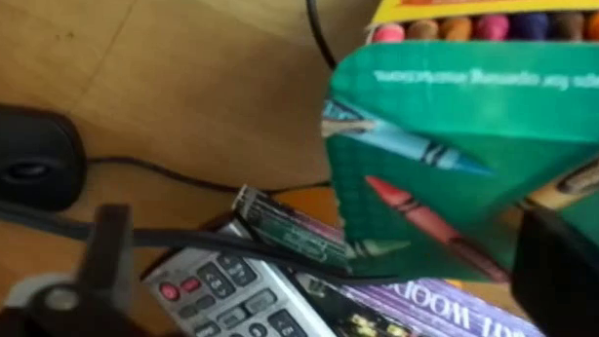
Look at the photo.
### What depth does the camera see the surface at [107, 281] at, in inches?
4.8 inches

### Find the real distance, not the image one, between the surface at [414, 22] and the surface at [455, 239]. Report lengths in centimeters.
6.1 centimeters

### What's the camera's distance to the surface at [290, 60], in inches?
12.3 inches

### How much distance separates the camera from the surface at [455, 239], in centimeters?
18.3 centimeters

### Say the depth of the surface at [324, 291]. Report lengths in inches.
10.4 inches

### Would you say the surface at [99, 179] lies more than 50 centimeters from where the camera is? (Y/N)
N

